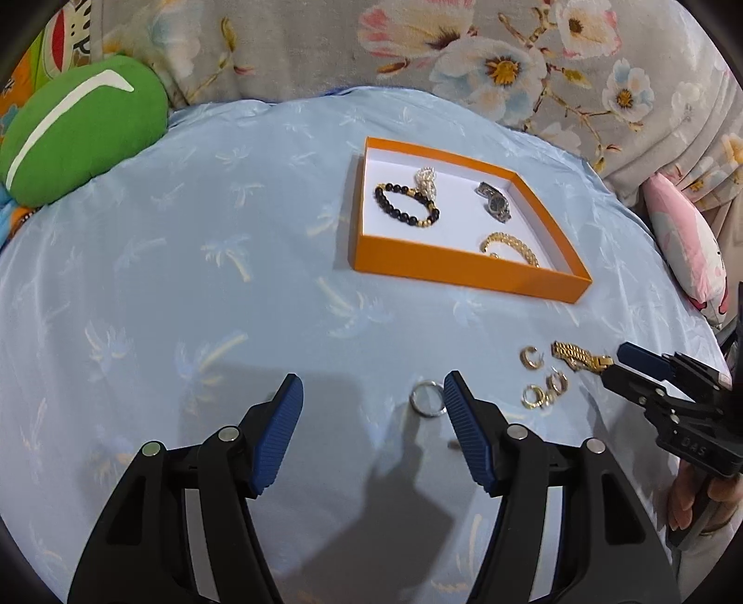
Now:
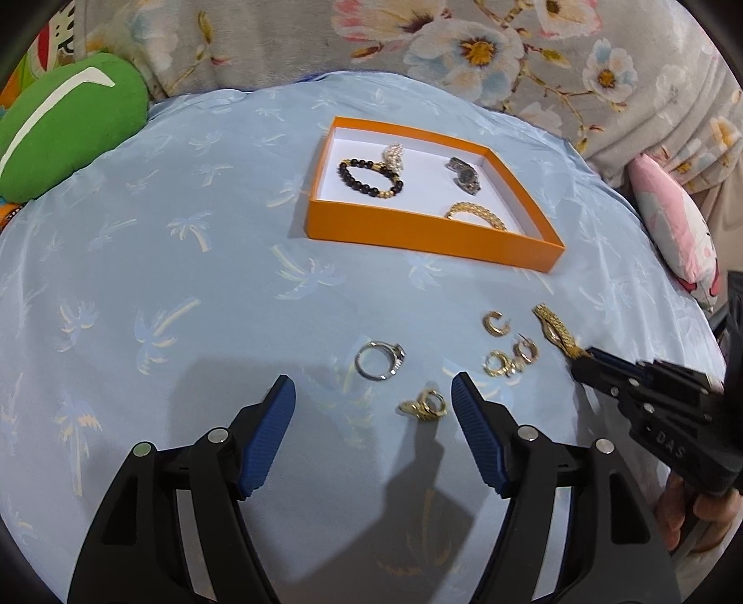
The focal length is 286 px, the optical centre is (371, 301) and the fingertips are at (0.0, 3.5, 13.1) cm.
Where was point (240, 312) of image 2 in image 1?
[291, 349]
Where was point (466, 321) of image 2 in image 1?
[506, 357]
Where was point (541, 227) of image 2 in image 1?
[569, 259]
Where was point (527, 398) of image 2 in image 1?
[558, 427]
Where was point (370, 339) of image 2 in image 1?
[422, 378]
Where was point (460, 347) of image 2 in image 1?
[501, 382]
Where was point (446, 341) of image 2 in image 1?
[489, 377]
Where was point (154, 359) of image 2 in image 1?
[201, 398]
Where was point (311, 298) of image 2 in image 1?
[362, 335]
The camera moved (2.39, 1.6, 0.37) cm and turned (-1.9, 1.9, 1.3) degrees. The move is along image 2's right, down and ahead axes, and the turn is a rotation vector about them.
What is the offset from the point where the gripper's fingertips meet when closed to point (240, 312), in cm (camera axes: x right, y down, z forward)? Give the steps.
Match in image 1: (291, 349)
Lens distortion: too large to triangulate
Estimated depth ≈ 14.3 cm
Right of the camera ≈ -7.1 cm
Down from the camera ≈ 0.6 cm
From the fingertips = (right, down, depth) - fingertips = (-7.1, 0.6, 14.3) - (0.0, 3.5, 13.1) = (-7.1, -2.9, 1.2) cm
Between the fingers? no
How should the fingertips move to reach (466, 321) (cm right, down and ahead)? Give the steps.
Match in image 1: (506, 357)
Lens distortion: too large to triangulate
Estimated depth ≈ 16.8 cm
Right of the camera ≈ 5.8 cm
Down from the camera ≈ 1.2 cm
From the fingertips = (right, down, depth) - fingertips = (5.8, 1.2, 16.8) - (0.0, 3.5, 13.1) = (5.8, -2.3, 3.7) cm
Between the fingers? no
